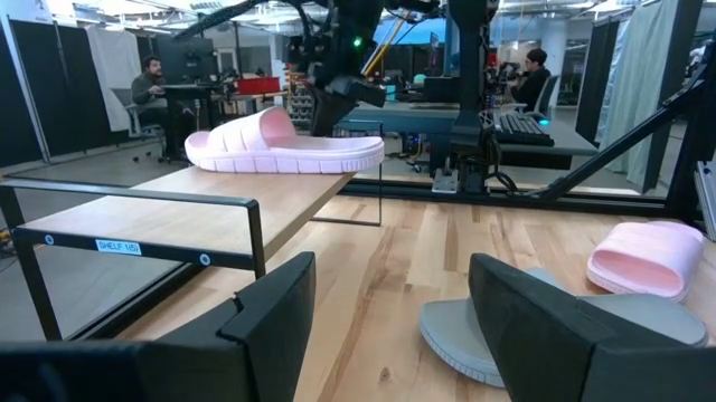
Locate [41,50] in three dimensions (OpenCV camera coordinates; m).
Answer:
(-2.844, -1.372, 3.200)

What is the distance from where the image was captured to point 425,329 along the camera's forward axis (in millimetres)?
337

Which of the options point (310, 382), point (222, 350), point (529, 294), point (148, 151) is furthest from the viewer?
point (148, 151)

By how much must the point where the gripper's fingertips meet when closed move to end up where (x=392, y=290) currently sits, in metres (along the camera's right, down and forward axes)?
(0.026, 0.081, 0.311)

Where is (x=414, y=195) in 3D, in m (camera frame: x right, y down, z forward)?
(0.105, -0.016, 0.707)

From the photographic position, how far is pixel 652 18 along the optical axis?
2.550 m

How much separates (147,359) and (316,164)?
0.370 m

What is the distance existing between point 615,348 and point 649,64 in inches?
133.67

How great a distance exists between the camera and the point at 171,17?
3699 mm

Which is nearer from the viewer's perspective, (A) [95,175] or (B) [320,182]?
(B) [320,182]

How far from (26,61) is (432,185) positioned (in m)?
4.058

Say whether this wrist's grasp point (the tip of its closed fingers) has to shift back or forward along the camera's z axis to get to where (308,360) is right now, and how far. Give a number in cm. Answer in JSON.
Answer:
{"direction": "forward", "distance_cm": 21.0}

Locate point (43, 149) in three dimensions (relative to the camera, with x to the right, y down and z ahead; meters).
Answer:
(-2.914, -0.508, 3.286)

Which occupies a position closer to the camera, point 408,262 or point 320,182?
point 320,182

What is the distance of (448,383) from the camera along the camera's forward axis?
28.9cm

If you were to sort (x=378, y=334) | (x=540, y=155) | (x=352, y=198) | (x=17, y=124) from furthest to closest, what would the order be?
(x=17, y=124), (x=540, y=155), (x=352, y=198), (x=378, y=334)

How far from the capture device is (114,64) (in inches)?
138.31

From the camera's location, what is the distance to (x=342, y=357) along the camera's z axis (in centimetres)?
32.1

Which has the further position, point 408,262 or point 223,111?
point 223,111

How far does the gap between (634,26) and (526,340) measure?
360.4 cm

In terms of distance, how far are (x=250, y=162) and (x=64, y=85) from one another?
4117 mm

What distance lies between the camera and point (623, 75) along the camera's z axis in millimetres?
2867

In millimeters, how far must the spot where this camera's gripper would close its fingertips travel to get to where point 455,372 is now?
237

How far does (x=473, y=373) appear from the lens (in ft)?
0.955

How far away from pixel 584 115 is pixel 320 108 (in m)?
4.042

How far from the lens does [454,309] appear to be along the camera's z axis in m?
0.362

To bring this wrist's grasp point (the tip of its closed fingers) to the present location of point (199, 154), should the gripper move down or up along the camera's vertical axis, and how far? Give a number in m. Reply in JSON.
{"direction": "up", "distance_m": 0.078}
